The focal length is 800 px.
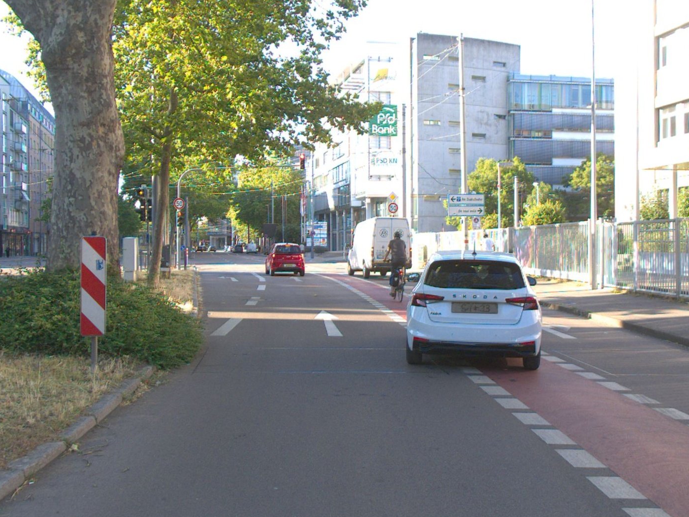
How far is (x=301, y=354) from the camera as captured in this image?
1111 cm

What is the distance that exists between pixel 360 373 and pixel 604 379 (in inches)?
113

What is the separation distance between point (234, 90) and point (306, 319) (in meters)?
6.46

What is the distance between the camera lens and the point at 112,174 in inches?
442

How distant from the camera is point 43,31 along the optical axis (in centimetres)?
1099

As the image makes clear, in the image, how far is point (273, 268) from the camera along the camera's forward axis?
37.0 metres

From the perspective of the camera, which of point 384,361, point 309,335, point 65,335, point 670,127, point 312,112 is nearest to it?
point 65,335

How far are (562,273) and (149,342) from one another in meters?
21.7

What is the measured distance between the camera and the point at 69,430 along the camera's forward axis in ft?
20.1

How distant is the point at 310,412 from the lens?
729 cm

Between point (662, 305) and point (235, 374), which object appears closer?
point (235, 374)

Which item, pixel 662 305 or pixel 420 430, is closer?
pixel 420 430

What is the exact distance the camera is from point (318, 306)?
19033 mm

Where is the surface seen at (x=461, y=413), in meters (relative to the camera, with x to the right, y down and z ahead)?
(1.08, 1.35, 7.36)

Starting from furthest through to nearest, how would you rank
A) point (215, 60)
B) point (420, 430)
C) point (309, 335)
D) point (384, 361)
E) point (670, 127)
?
point (670, 127)
point (215, 60)
point (309, 335)
point (384, 361)
point (420, 430)

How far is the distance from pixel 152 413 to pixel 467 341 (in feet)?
12.8

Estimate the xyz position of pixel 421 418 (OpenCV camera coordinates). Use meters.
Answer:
(0.68, 1.35, 7.14)

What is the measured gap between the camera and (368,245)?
116ft

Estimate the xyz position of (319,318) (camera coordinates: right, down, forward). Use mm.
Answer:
(-500, 1147, 16146)

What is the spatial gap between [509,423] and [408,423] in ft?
2.91

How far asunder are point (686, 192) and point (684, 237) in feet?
95.7

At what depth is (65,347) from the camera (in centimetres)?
939

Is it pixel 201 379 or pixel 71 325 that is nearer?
pixel 201 379
